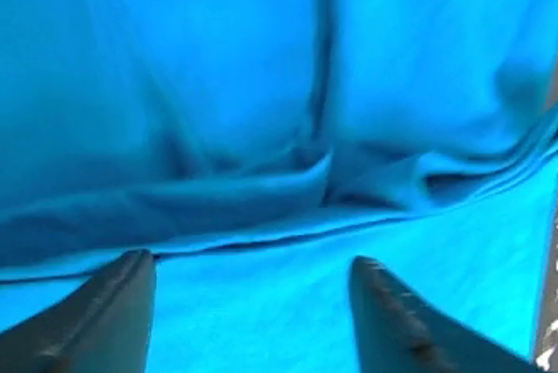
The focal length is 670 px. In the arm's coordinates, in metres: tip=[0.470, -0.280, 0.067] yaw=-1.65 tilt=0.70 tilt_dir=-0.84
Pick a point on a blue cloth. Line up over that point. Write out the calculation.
Blue cloth: pixel (228, 22)
Going straight down, the gripper lands at: (177, 208)
Error right in the image ~ 0.018 m
Error up in the image ~ 0.049 m
Image right, in the arm's axes = (cos(yaw), sin(yaw)) = (cos(-1.65), sin(-1.65)) = (-0.079, -0.997)
Image up, in the arm's axes = (-sin(yaw), cos(yaw)) = (0.997, -0.079)
Move = error right * image right + error up * image up = 0.018 * (-0.079, -0.997) + 0.049 * (0.997, -0.079) = (0.047, -0.022) m
Target = tip + move = (0.470, -0.280) + (0.047, -0.022) = (0.517, -0.302) m
Distance to move = sqrt(0.047**2 + (-0.022)**2) = 0.052 m
Lined up before the move (within 0.02 m)? 0.052 >= 0.02, so no
